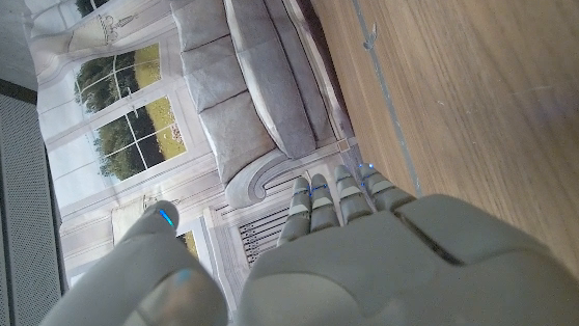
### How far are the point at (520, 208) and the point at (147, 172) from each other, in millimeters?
724 millimeters

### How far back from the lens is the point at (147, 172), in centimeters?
63.3 centimeters from the camera.

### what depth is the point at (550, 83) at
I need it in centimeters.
Its depth is about 10.7 centimeters.

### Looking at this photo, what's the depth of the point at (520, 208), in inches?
Looks like 5.5 inches.

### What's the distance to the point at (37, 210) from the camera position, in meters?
That's 1.125 meters.

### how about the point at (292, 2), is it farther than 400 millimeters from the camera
Yep.

